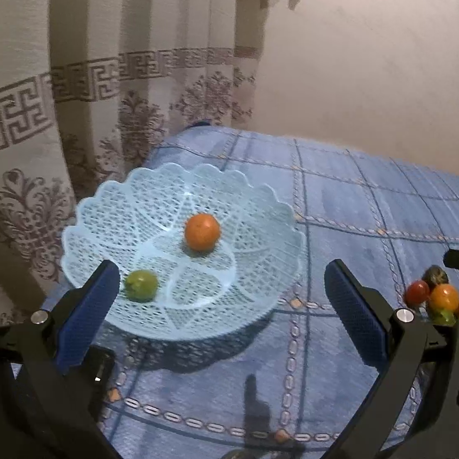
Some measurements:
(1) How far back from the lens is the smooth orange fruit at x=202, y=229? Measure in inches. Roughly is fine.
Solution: 10 inches
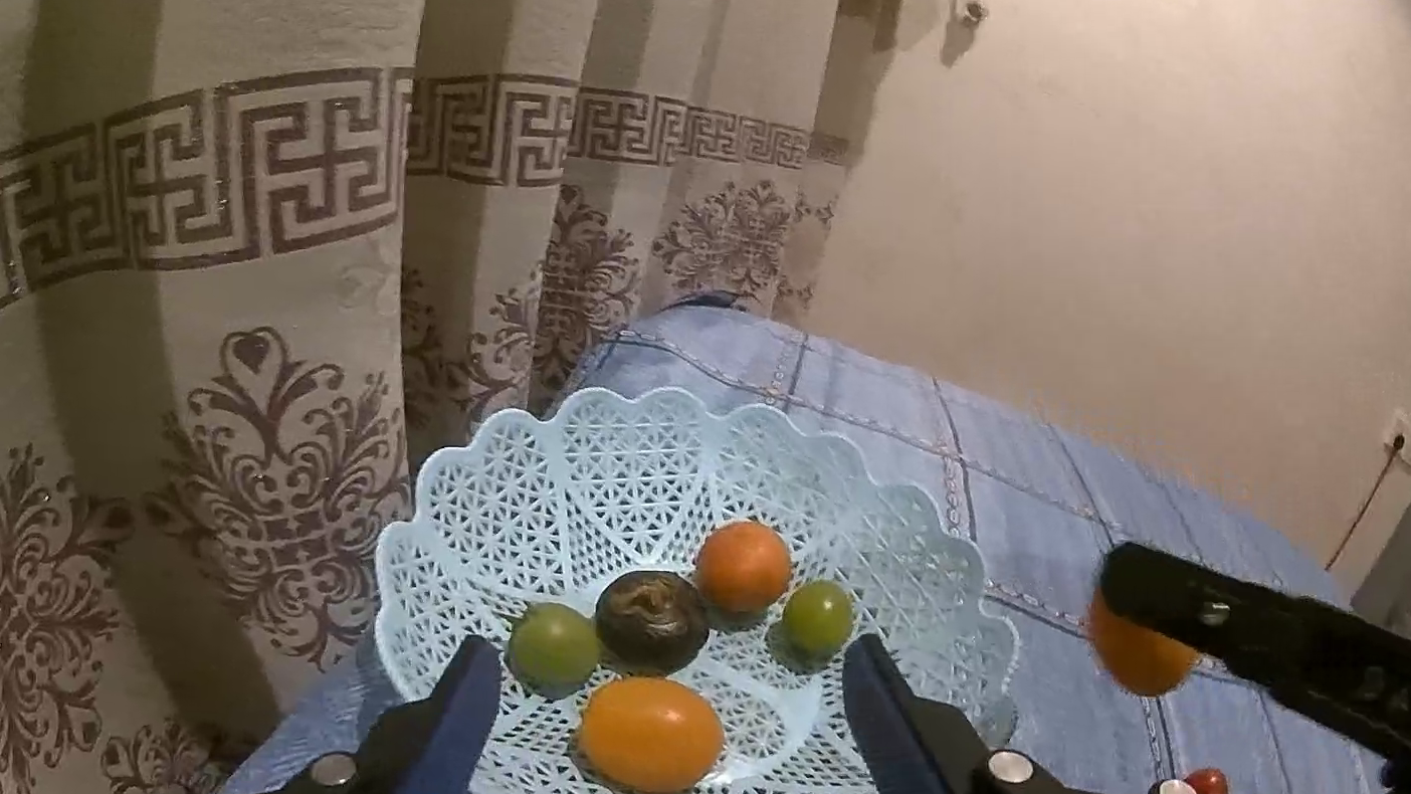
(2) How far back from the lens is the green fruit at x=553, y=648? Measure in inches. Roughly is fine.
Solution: 8 inches
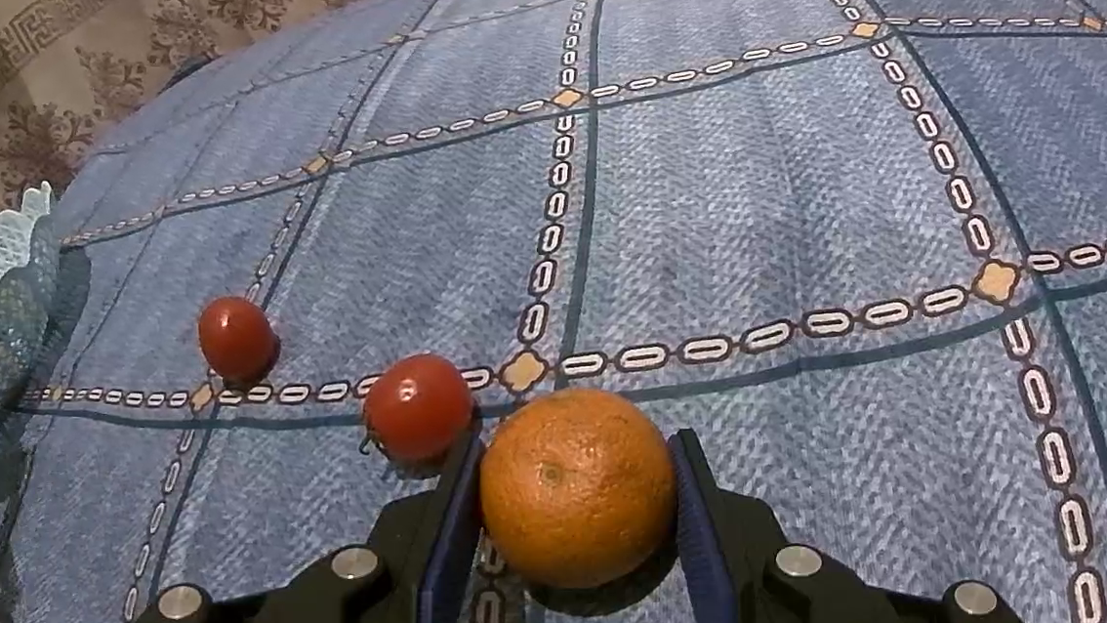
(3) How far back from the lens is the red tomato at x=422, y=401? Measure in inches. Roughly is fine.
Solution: 5 inches
